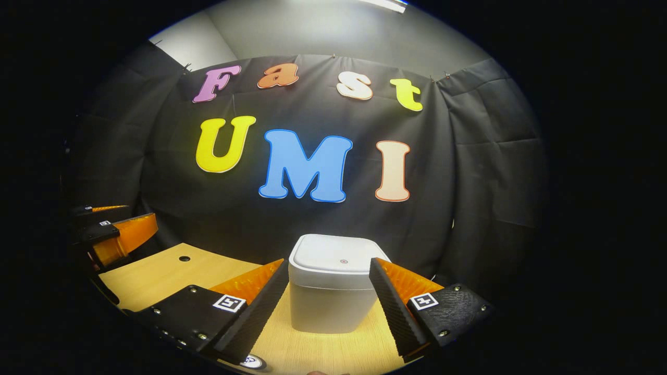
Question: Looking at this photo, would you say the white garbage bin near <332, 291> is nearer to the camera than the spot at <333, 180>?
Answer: Yep

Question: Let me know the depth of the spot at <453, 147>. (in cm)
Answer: 69.1

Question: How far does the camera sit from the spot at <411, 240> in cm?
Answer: 69.4

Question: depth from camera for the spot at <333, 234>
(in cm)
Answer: 66.0

